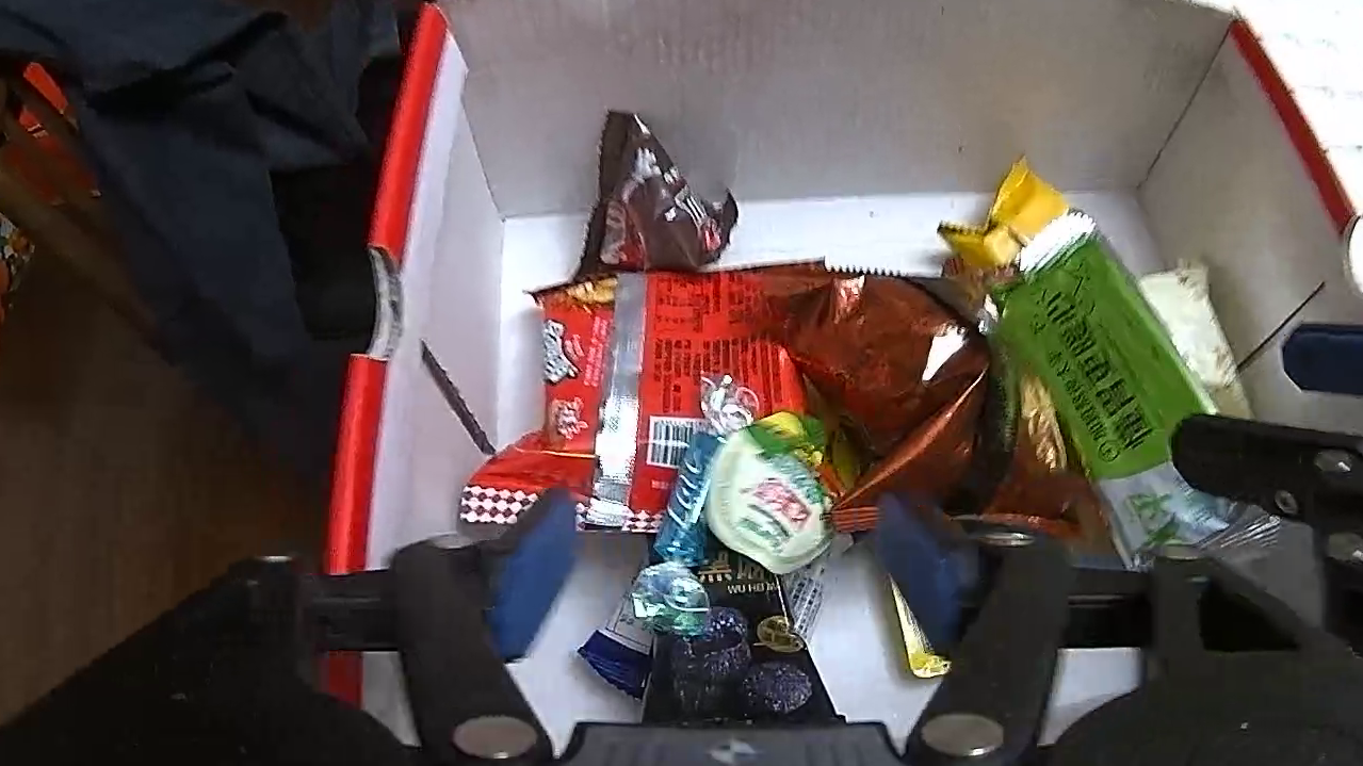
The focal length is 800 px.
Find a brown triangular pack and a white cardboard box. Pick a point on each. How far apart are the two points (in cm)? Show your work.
Brown triangular pack: at (660, 219), depth: about 26.0 cm
White cardboard box: at (844, 82), depth: about 26.1 cm
Gap across the image: about 7.8 cm
Depth gap = 26.1 - 26.0 = 0.1 cm
Distance = sqrt(gap across the image^2 + depth gap^2) = sqrt(7.8^2 + 0.1^2) = 7.8 cm
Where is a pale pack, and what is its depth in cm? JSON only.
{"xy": [1193, 325], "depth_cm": 23.3}
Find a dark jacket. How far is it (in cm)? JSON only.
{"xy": [130, 82], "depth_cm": 48.7}
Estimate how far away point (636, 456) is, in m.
0.205
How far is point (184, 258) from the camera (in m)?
0.557
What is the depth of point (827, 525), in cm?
18.9
